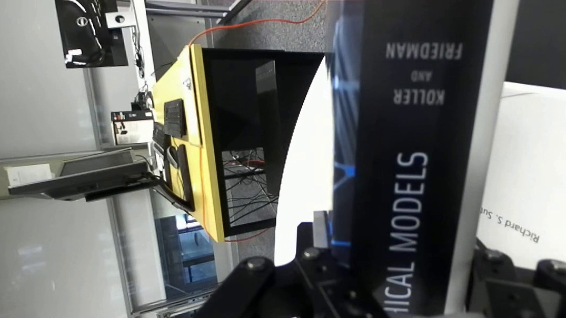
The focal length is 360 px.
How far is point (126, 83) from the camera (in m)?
3.277
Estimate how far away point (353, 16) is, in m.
0.095
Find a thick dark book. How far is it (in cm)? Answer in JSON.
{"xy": [411, 45], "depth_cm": 9.5}
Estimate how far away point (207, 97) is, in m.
1.057
